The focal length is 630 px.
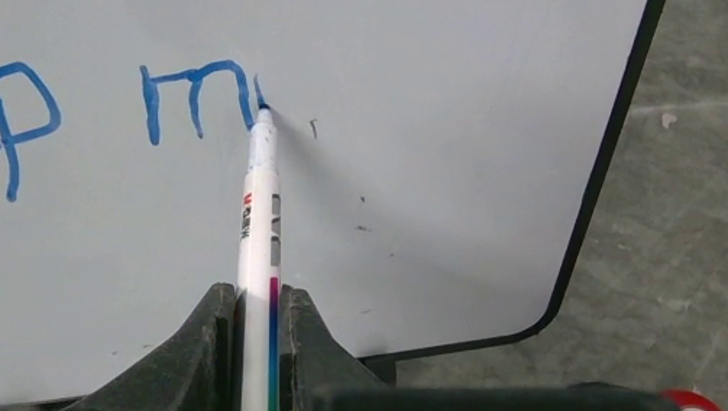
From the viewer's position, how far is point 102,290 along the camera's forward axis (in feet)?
0.733

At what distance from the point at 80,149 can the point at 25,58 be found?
3.2 cm

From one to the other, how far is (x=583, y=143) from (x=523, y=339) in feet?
0.352

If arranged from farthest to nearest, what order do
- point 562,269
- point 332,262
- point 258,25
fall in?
1. point 562,269
2. point 332,262
3. point 258,25

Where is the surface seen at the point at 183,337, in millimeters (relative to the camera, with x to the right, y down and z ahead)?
(-32, 24, 108)

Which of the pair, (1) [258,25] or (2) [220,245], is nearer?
(1) [258,25]

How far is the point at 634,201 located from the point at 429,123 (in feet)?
0.637

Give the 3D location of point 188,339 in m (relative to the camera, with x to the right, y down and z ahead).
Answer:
(-0.031, 0.023, 0.106)

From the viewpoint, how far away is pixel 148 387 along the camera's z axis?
8.5 centimetres

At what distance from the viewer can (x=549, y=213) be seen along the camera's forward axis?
24.6cm

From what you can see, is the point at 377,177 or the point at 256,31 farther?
the point at 377,177

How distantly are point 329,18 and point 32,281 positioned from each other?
0.461 feet

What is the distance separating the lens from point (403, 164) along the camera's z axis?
0.714 ft

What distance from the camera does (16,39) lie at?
0.162m

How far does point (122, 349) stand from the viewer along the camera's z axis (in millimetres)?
242

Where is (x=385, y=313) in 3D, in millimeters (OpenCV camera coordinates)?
(8, 45, 264)

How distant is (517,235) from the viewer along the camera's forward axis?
0.249 meters

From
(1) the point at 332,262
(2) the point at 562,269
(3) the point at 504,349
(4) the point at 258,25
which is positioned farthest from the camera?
(3) the point at 504,349

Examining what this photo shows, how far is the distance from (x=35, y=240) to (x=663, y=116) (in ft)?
1.091

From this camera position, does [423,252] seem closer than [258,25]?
No

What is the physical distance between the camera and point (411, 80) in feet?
0.650

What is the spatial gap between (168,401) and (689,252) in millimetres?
339

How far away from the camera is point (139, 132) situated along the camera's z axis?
0.188 meters
